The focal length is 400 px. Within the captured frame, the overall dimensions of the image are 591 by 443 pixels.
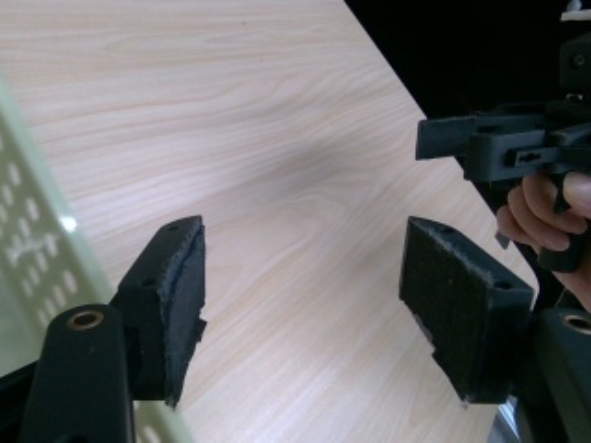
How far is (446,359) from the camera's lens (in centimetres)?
8.2

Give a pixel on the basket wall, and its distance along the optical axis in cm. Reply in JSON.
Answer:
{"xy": [8, 185], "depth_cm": 14.4}

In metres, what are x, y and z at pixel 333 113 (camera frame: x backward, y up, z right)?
(-0.423, 0.113, 0.039)

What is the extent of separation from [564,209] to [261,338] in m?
0.20

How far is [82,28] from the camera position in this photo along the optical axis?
0.27m

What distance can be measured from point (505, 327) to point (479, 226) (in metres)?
0.49

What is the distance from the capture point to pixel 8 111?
131mm

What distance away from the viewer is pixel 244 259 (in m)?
0.27

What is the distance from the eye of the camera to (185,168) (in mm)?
273

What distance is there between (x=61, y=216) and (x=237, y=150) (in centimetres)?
19.4

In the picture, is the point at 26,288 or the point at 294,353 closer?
the point at 26,288

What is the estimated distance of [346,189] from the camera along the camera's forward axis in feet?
1.24

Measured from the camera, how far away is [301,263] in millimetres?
304

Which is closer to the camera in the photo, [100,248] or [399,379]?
[100,248]

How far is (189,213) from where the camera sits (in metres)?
0.26

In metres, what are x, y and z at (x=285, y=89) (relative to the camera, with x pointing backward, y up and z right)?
(-0.388, 0.128, -0.010)

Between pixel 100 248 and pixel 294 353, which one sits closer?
pixel 100 248

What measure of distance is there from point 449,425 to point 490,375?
299 millimetres
